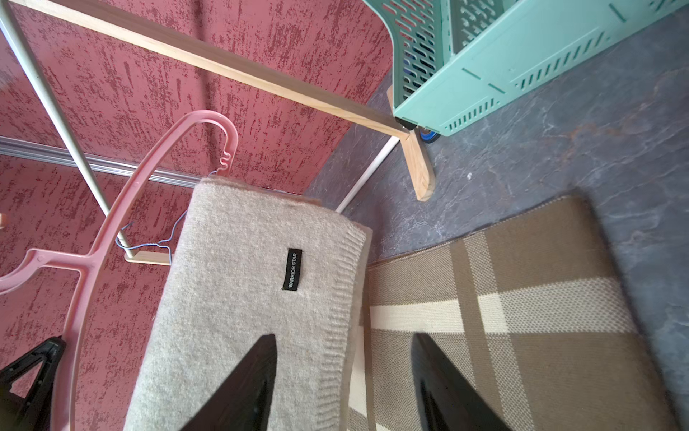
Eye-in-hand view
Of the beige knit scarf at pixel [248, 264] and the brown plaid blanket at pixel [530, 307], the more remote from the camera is the beige knit scarf.
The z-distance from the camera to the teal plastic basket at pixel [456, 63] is 20.5 cm.
